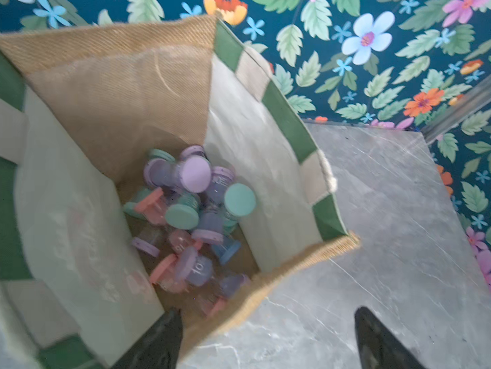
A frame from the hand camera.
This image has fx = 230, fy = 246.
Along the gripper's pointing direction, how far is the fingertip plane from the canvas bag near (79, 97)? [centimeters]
Around 16.5 centimeters
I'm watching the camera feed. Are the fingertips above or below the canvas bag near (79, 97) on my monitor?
Below
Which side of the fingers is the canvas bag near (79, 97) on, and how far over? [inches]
Left 7.2 inches
